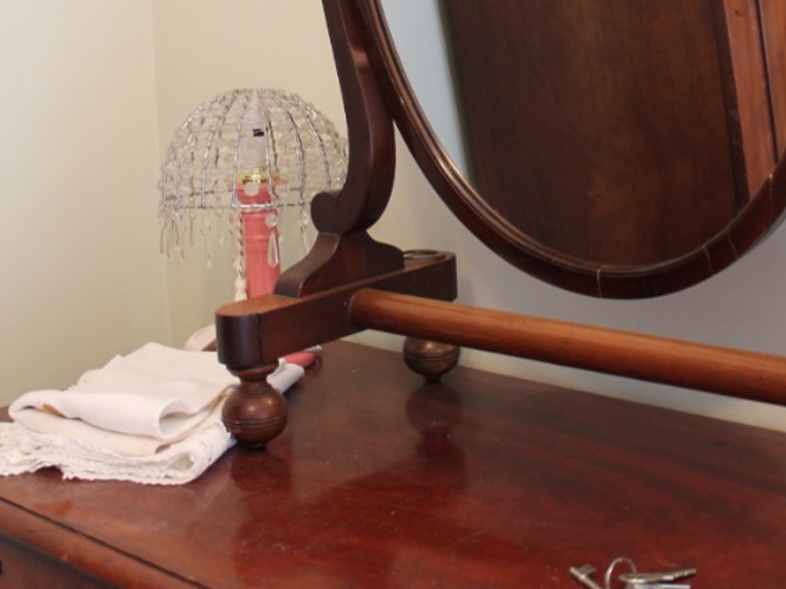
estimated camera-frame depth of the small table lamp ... 159 centimeters
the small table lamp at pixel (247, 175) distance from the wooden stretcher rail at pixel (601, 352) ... 43 centimeters
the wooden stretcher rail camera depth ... 126 centimeters
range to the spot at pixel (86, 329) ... 192 centimeters
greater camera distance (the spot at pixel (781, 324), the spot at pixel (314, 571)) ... the spot at pixel (781, 324)
